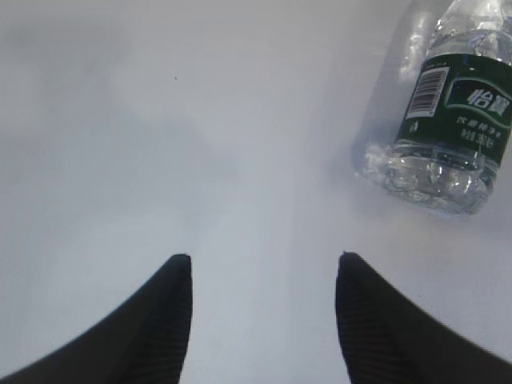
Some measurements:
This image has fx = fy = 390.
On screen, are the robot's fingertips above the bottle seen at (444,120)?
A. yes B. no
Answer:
B.
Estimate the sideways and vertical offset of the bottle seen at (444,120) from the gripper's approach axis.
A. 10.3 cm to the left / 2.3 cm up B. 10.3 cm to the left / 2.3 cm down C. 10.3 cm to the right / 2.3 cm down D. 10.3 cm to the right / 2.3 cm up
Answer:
D.
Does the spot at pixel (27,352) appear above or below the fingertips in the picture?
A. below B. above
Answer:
A.
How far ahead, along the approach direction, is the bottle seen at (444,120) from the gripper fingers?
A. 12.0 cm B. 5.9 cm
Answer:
A.
